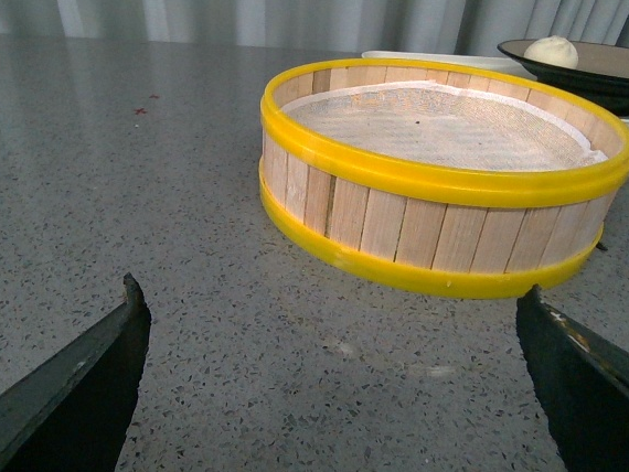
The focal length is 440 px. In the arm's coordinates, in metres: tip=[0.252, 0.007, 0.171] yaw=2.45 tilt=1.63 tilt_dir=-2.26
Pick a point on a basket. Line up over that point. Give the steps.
Basket: pixel (445, 179)
Spot straight below the gripper: below the picture
Gap right in the picture ≈ 0.057 m
Gap up in the picture ≈ 0.091 m
Picture right, in the arm's axes = (cos(yaw), sin(yaw)) = (cos(2.45), sin(2.45)) = (-0.770, 0.638)
Picture up, in the arm's axes = (-sin(yaw), cos(yaw)) = (-0.638, -0.770)
Move = gap right × picture right + gap up × picture up = 0.057 × (-0.770, 0.638) + 0.091 × (-0.638, -0.770) = (-0.102, -0.034) m
Goal = tip + move = (0.252, 0.007) + (-0.102, -0.034) = (0.150, -0.027) m
Distance to move = √((-0.102)² + (-0.034)²) = 0.108 m
Lined up before the move (within 0.02 m)? 0.108 ≥ 0.02, so no
